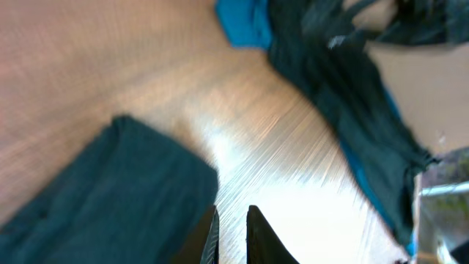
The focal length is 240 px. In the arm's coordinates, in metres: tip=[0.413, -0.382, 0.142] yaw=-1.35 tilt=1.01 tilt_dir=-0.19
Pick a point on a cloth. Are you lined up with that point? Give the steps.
Cloth: at (116, 212)
Where the gripper would land, going straight down: (141, 230)
Offset right in the image ≈ -0.024 m
Offset up in the image ≈ 0.013 m
Image right, in the arm's axes = (cos(yaw), sin(yaw)) = (cos(-1.35), sin(-1.35)) = (0.219, -0.976)
Image up, in the arm's axes = (-sin(yaw), cos(yaw)) = (0.976, 0.219)
Move = offset right × image right + offset up × image up = -0.024 × (0.219, -0.976) + 0.013 × (0.976, 0.219) = (0.007, 0.026) m
Goal = tip + move = (0.413, -0.382) + (0.007, 0.026) = (0.420, -0.356) m
Distance to move = √(0.007² + 0.026²) = 0.027 m
Lined up (within 0.02 m)? 0.027 ≥ 0.02, so no
